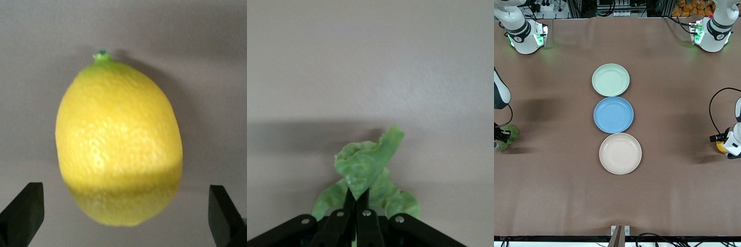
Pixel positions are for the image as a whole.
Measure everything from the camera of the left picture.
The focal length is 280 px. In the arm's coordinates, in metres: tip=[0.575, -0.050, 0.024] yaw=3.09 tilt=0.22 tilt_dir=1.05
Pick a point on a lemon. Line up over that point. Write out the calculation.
Lemon: pixel (119, 140)
Spot straight below the gripper: (133, 172)
Offset right in the image ≈ 0.003 m
Offset up in the image ≈ 0.051 m
Image right, in the arm's axes = (cos(yaw), sin(yaw)) = (cos(3.09), sin(3.09)) = (-0.999, 0.052)
Image up, in the arm's axes = (-sin(yaw), cos(yaw)) = (-0.052, -0.999)
Move = offset right · image right + offset up · image up = 0.003 · (-0.999, 0.052) + 0.051 · (-0.052, -0.999) = (-0.006, -0.051) m
Target = tip + move = (0.575, -0.050) + (-0.006, -0.051) = (0.569, -0.101) m
Length of the move = √((-0.006)² + (-0.051)²) = 0.051 m
Lined up to begin with (within 0.02 m)? 0.051 ≥ 0.02, so no
